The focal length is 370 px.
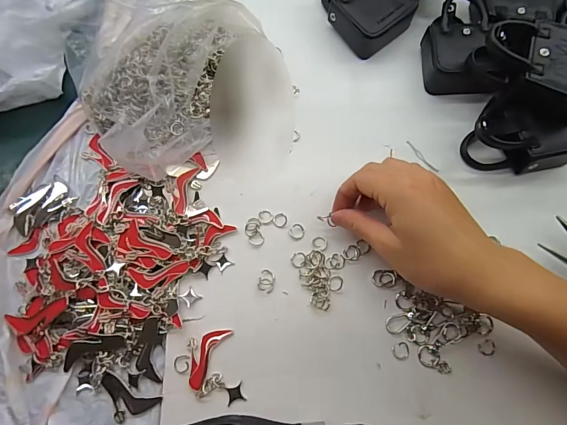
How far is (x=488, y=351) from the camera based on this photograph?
284mm

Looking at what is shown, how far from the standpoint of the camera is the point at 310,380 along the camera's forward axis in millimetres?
282

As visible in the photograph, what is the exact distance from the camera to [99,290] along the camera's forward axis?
29.4 cm

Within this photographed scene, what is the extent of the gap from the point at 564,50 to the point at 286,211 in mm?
266

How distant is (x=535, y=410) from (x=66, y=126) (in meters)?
0.456

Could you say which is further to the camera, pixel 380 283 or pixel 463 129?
pixel 463 129

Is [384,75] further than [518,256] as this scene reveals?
Yes

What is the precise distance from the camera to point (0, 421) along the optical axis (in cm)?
26.5

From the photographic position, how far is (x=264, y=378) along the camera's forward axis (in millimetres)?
282

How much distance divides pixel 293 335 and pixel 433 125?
0.235 m

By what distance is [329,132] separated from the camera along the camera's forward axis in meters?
0.345

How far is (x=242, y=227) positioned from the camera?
31.8 centimetres

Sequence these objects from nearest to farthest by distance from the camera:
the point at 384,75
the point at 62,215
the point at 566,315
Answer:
the point at 566,315
the point at 62,215
the point at 384,75

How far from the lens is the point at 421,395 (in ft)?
0.907

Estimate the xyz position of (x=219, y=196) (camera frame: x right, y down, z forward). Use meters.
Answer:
(-0.057, -0.014, 0.328)

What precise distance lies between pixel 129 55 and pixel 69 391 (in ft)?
0.919

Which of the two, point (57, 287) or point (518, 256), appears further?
point (57, 287)

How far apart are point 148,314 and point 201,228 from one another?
78 millimetres

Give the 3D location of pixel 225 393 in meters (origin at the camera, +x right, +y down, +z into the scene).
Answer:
(-0.043, 0.132, 0.281)

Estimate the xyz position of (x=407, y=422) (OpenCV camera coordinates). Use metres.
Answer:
(0.090, 0.151, 0.271)

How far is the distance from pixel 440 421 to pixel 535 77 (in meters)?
0.274

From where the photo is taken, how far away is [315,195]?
0.328 m

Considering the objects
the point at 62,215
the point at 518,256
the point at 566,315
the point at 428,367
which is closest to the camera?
the point at 566,315
